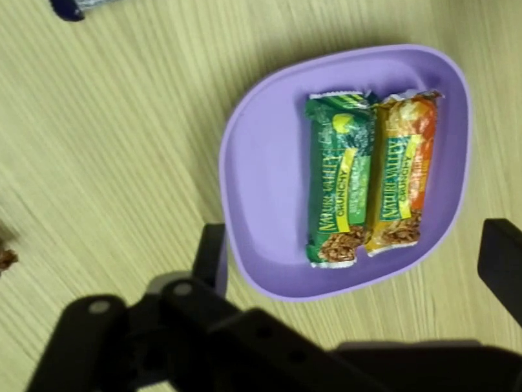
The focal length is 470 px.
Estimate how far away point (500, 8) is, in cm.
33.1
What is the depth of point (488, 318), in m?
0.491
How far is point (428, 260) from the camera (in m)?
0.426
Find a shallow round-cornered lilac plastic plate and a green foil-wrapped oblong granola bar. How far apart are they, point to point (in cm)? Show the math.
Shallow round-cornered lilac plastic plate: at (265, 145), depth ≈ 32.7 cm
Green foil-wrapped oblong granola bar: at (340, 112), depth ≈ 30.9 cm
Gap across the image ≈ 5.3 cm
Depth gap = 32.7 - 30.9 = 1.8 cm
Straight-line distance = sqrt(gap across the image^2 + depth gap^2) = sqrt(5.3^2 + 1.8^2) = 5.6 cm
